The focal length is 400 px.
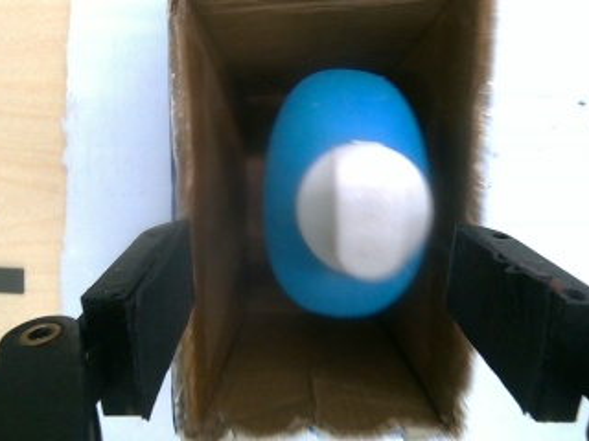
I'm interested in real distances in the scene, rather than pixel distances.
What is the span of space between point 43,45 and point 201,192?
254mm

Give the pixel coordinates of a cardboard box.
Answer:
(207, 276)

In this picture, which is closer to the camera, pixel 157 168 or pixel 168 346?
pixel 168 346

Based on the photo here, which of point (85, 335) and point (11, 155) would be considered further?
point (11, 155)

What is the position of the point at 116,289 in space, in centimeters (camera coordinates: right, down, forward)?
(-3.0, 1.2, 6.7)

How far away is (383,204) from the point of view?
0.320 feet

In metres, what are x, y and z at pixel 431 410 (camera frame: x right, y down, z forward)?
(0.049, 0.069, 0.145)

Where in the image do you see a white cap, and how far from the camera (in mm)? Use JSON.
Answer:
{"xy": [363, 221], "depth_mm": 98}

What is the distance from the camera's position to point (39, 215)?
0.30 meters

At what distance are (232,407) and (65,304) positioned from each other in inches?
8.33

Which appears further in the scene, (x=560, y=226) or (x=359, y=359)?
(x=560, y=226)

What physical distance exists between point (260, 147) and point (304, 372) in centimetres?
16.3

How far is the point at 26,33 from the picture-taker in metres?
0.29

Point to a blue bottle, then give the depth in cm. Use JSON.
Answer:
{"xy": [304, 129], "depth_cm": 12.4}

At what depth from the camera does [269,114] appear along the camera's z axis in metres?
0.28

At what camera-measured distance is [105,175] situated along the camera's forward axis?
29.0cm

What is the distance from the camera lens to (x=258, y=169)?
0.939 feet

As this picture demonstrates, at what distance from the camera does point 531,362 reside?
0.234ft

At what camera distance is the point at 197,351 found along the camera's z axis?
12.4 centimetres

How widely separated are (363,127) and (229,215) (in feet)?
0.34
